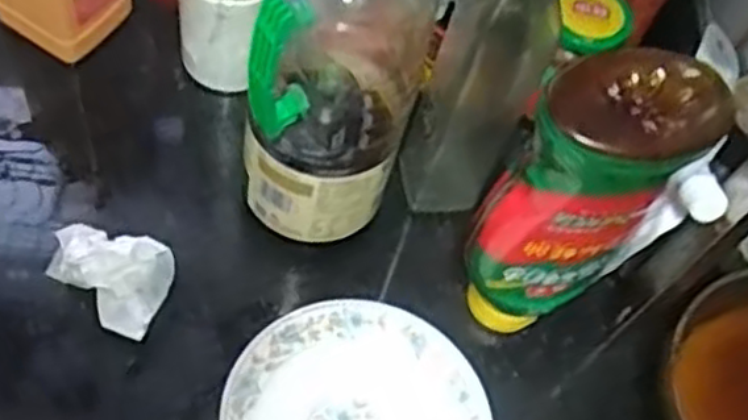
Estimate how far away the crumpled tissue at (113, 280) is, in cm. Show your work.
Edge pixels: (51, 258), (167, 297)
Physical span ≈ 8.8 cm
Apparent span = √((167 - 51)² + (297 - 258)²) = 122 px
Focal length ≈ 880 px
Depth = focal length · physical span / apparent span = 880 · 8.8 / 122 = 63.5 cm
